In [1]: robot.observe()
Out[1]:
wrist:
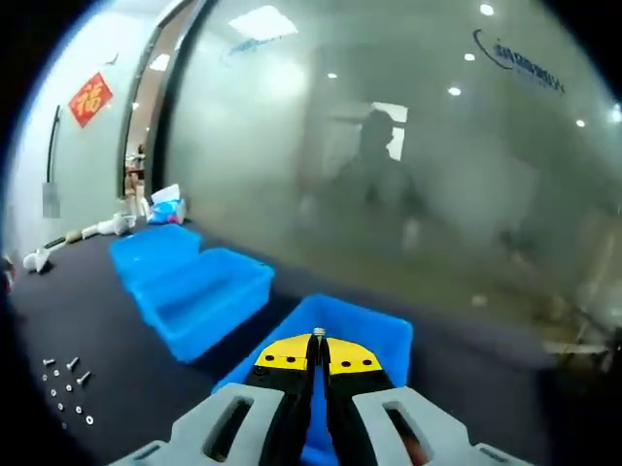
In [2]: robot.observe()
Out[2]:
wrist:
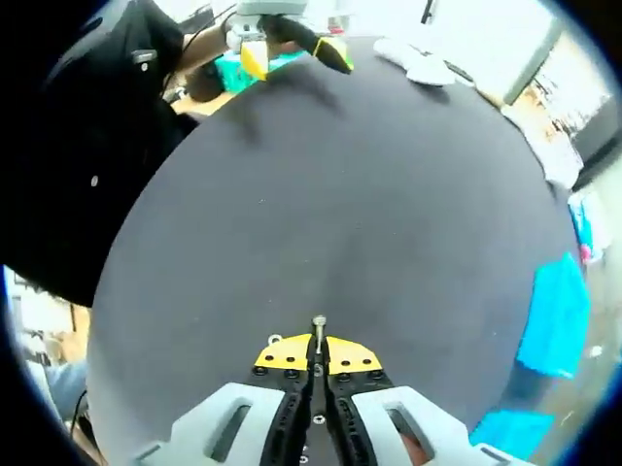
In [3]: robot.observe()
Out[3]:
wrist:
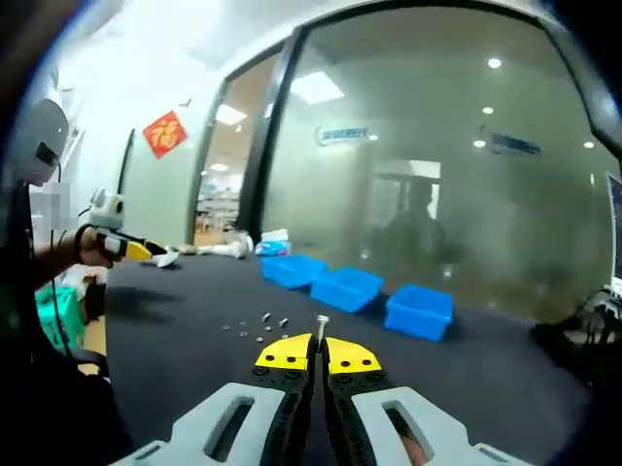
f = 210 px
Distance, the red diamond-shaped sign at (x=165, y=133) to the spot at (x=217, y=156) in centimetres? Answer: 55.7 centimeters
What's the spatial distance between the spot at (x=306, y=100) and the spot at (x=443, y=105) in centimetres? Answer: 65.6 centimeters
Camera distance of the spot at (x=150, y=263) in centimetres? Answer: 43.0 centimeters
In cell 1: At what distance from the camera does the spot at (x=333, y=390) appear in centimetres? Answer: 6.0 centimeters
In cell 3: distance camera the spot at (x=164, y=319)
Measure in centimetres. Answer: 23.3 centimeters
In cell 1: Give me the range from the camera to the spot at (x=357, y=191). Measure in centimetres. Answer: 33.7 centimeters
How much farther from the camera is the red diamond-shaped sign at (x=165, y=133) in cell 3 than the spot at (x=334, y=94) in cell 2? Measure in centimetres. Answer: 101.8 centimeters
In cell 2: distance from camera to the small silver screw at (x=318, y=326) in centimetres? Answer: 11.6 centimeters
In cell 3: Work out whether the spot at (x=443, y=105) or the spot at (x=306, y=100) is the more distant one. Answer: the spot at (x=306, y=100)
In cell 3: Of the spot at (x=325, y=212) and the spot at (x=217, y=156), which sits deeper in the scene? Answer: the spot at (x=217, y=156)
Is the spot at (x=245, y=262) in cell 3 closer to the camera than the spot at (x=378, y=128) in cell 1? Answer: no
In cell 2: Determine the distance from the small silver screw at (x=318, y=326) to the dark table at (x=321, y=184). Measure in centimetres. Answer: 9.8 centimeters
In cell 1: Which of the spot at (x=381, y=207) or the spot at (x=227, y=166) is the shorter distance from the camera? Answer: the spot at (x=381, y=207)
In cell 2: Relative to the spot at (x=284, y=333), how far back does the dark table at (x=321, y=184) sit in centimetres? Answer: 2.9 centimeters
